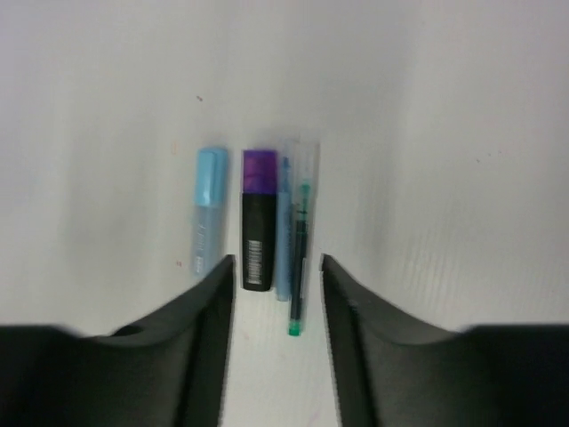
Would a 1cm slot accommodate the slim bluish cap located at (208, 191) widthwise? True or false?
false
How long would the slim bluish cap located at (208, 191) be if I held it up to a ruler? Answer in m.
0.045m.
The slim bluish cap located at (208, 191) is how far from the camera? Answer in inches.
Close to 10.5in.
